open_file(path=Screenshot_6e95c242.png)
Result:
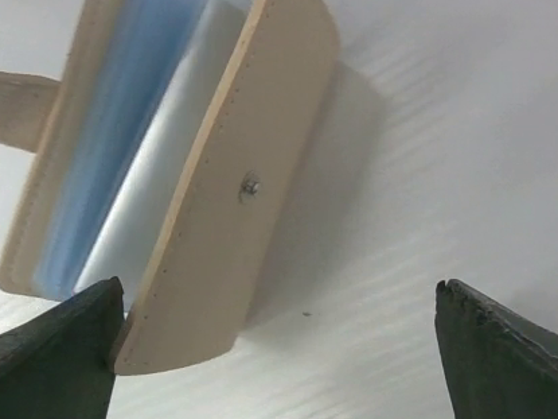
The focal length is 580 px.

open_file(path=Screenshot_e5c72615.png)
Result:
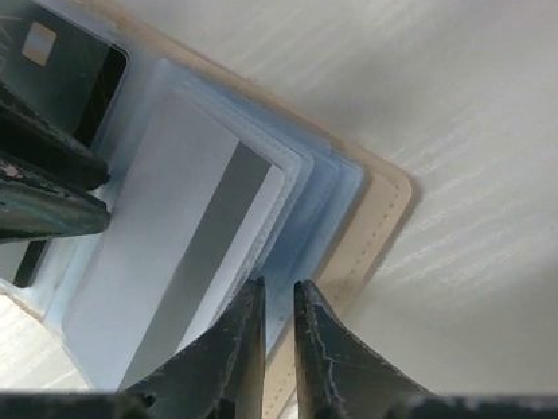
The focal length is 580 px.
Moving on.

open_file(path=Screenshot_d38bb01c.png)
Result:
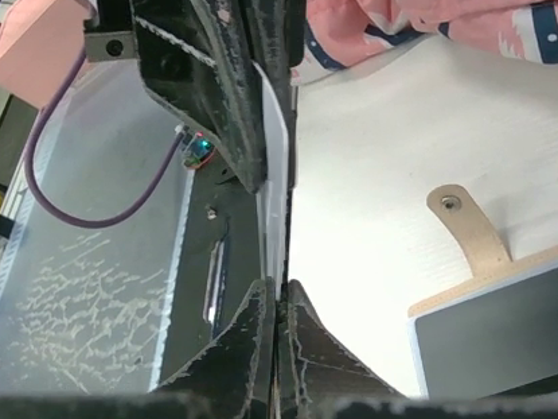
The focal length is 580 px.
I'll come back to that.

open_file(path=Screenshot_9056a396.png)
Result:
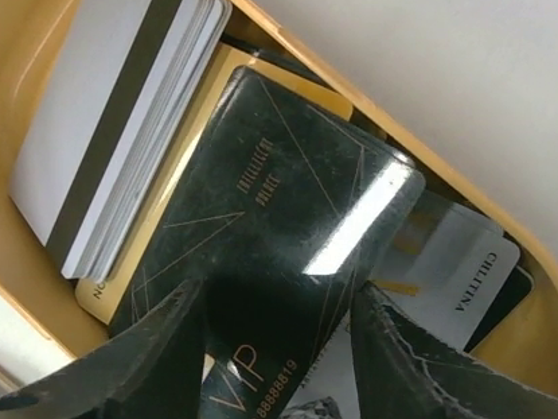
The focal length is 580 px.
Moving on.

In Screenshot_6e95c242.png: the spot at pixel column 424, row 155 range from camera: 19.2 cm
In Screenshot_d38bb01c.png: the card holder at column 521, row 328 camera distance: 26.5 cm
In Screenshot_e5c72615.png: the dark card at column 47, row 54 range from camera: 17.9 cm
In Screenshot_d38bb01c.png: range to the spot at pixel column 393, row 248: 35.5 cm
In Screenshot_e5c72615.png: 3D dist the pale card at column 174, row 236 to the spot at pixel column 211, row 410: 10.0 cm
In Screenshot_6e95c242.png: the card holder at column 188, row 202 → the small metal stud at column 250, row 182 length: 2.8 cm
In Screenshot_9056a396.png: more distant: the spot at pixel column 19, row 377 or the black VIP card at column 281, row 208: the spot at pixel column 19, row 377
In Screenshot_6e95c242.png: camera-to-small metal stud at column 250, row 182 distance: 16.4 cm
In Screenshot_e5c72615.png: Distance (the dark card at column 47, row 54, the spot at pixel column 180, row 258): 7.6 cm
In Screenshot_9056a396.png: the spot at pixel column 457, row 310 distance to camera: 15.4 cm
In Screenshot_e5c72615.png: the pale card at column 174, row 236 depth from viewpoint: 16.5 cm
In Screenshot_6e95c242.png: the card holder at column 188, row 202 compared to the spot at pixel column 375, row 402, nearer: the card holder at column 188, row 202
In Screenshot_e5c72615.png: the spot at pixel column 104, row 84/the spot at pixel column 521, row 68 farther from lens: the spot at pixel column 104, row 84
